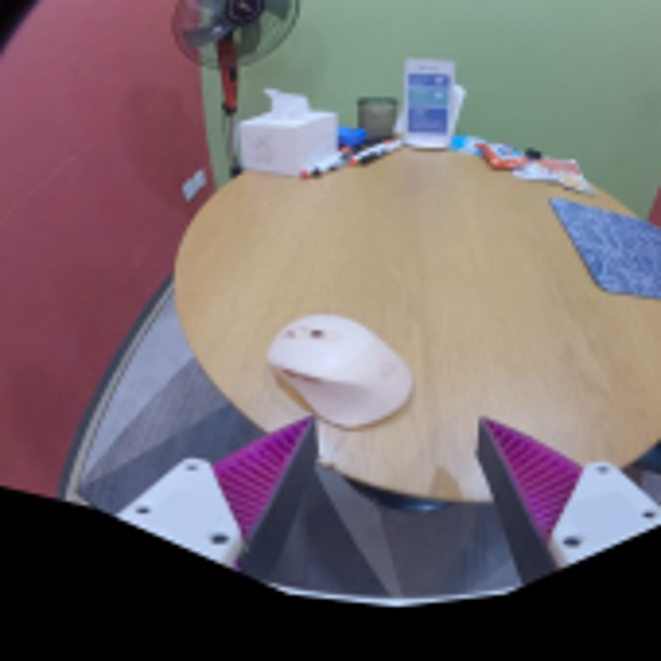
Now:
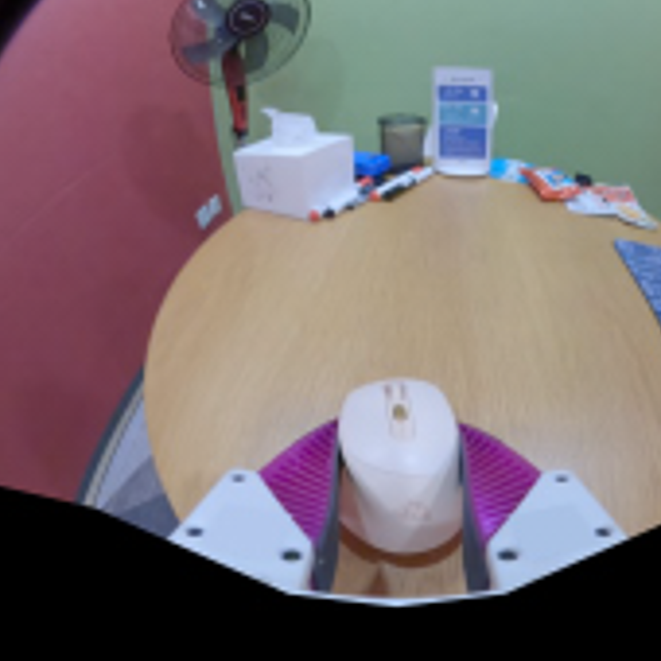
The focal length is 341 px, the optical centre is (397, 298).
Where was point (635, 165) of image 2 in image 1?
[598, 148]
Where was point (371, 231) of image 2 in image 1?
[350, 186]
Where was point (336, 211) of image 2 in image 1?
[322, 171]
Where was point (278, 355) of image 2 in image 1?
[282, 262]
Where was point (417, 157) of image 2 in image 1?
[389, 132]
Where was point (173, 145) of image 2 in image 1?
[165, 122]
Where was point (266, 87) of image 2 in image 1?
[255, 70]
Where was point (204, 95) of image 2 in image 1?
[194, 76]
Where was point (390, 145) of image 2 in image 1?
[367, 121]
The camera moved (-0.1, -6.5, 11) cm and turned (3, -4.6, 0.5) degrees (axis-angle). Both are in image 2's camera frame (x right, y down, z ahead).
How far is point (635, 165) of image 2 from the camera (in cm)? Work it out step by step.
Match in image 1: (598, 148)
Lens distortion: too large to triangulate
Depth ≈ 115.7 cm
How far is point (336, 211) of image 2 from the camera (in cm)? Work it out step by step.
Match in image 1: (322, 171)
Lens distortion: too large to triangulate
Depth ≈ 44.5 cm
